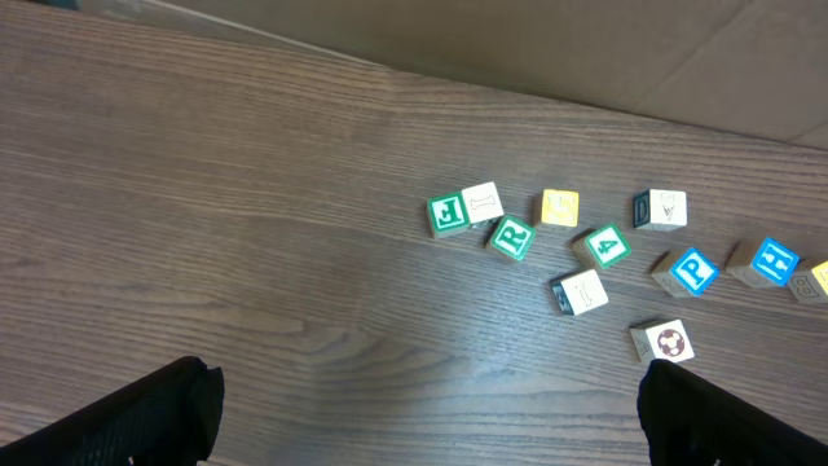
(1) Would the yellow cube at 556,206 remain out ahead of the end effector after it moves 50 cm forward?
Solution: No
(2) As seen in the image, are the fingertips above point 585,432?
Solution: Yes
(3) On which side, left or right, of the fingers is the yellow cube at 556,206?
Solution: Right
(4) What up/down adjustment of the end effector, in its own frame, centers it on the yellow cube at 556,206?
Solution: Down: 6.3 cm
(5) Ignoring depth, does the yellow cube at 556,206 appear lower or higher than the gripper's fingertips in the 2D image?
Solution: Higher
